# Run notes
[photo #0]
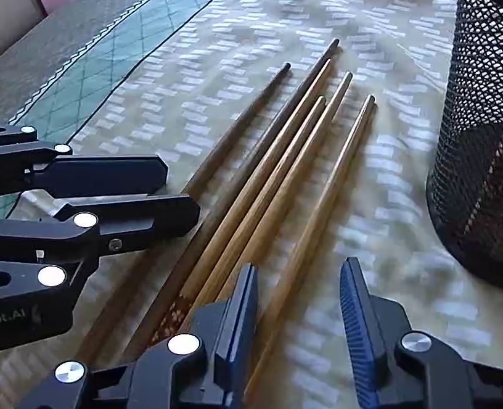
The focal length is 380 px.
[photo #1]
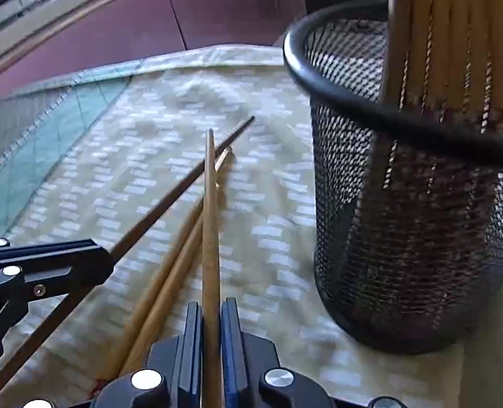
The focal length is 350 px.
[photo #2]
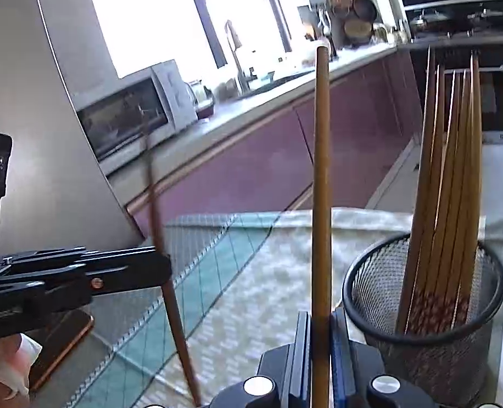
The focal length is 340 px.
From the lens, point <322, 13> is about 221.7cm away.
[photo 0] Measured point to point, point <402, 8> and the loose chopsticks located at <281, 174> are 16.4cm apart.
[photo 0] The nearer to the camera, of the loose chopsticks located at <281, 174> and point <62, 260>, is point <62, 260>.
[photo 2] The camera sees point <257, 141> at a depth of 105.7cm.
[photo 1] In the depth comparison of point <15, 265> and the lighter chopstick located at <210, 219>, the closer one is point <15, 265>.
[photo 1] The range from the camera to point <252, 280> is 14.8cm.
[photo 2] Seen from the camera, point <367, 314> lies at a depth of 18.0cm.
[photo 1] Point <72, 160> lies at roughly 24.1cm from the camera.
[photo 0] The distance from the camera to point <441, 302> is 11.1cm.
